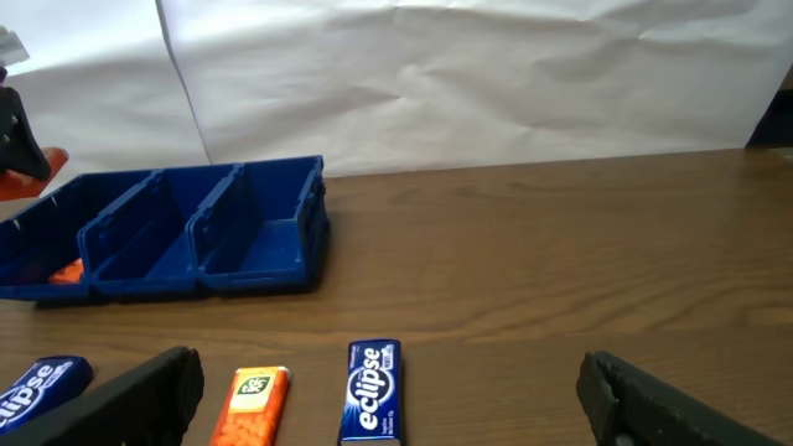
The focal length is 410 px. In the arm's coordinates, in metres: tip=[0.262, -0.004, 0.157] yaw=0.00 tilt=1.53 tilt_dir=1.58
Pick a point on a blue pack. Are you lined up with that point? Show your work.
Blue pack: at (373, 402)
Where the gripper would land, going straight down: below the image
Offset right in the image ≈ -0.028 m
Offset up in the image ≈ 0.094 m
Image right, in the arm's axes = (cos(yaw), sin(yaw)) = (cos(0.00), sin(0.00)) = (1.000, 0.000)
Image up, in the arm's axes = (-sin(yaw), cos(yaw)) = (0.000, 1.000)
Move = offset right × image right + offset up × image up = -0.028 × (1.000, 0.000) + 0.094 × (0.000, 1.000) = (-0.028, 0.094) m
Goal = tip + move = (0.262, -0.004) + (-0.028, 0.094) = (0.234, 0.090) m
Length of the move = √((-0.028)² + 0.094²) = 0.098 m
Lined up (within 0.02 m)? 0.098 ≥ 0.02, so no
